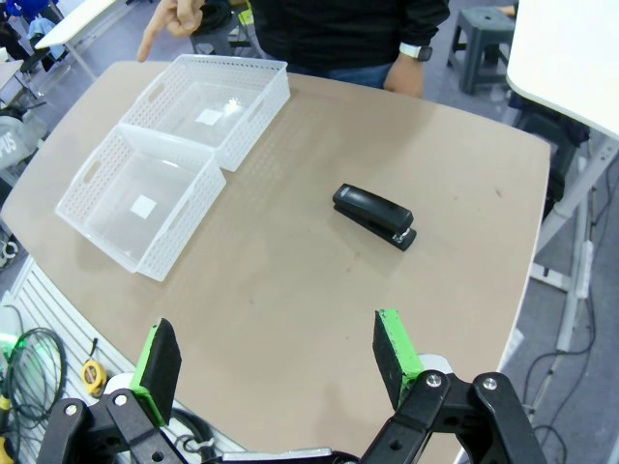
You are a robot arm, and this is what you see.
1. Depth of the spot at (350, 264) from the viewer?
0.46 meters
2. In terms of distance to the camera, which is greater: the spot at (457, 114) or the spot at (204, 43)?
the spot at (204, 43)
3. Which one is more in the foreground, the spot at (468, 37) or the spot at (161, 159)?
the spot at (161, 159)
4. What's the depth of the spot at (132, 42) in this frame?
2.80 meters
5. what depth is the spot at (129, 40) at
2.85 meters
